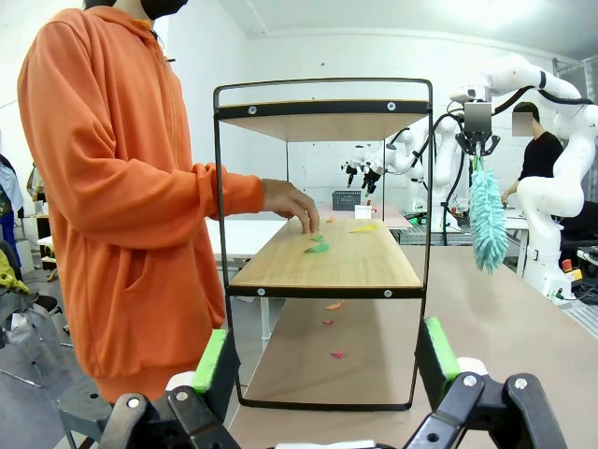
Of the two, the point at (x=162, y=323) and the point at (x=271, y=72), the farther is the point at (x=271, y=72).
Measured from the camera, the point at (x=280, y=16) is 2.89 meters away.
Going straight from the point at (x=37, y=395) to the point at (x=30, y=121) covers 1.74 meters.
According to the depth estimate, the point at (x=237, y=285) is 0.34 meters from the camera.
